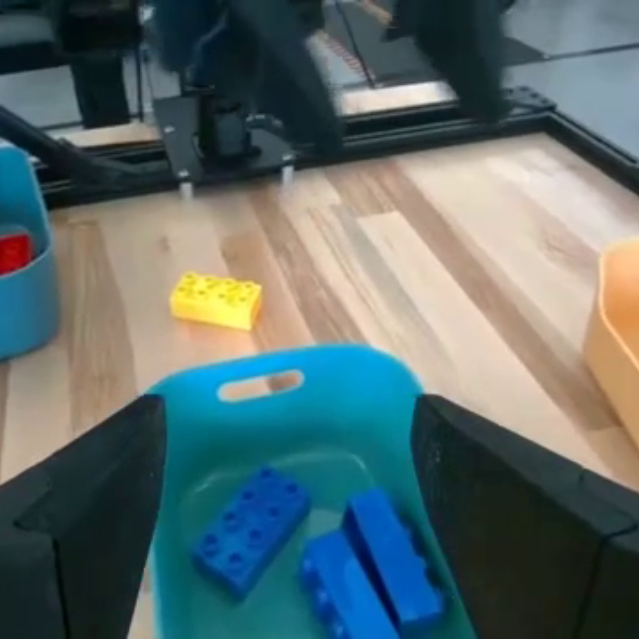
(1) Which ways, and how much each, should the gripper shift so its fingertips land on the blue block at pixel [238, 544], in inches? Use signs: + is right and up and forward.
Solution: -0.4, -5.8, +5.3
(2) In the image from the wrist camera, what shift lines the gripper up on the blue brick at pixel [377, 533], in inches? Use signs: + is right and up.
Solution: +2.2, -5.3
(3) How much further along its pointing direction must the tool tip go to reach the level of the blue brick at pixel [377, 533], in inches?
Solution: 5.0
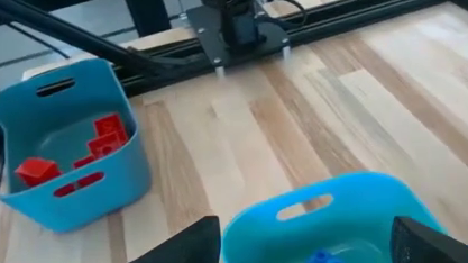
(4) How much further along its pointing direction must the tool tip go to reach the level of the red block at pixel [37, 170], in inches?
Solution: 9.6
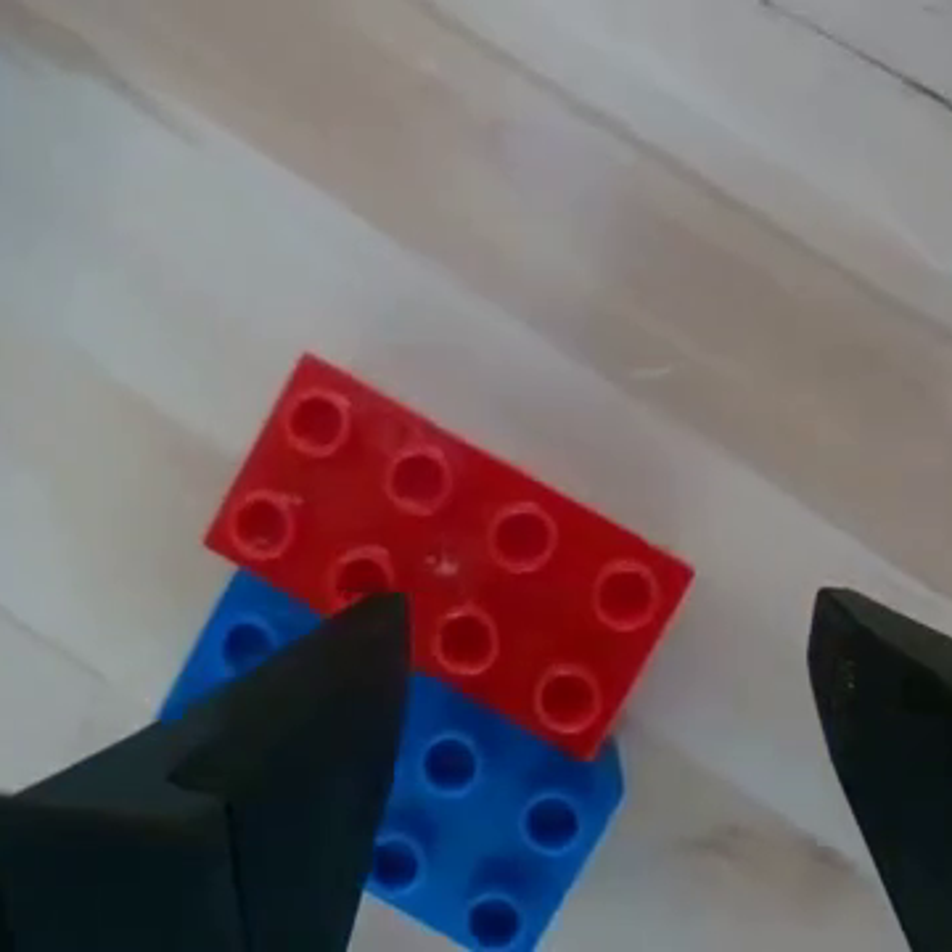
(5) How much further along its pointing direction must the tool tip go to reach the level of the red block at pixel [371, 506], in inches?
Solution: 0.5
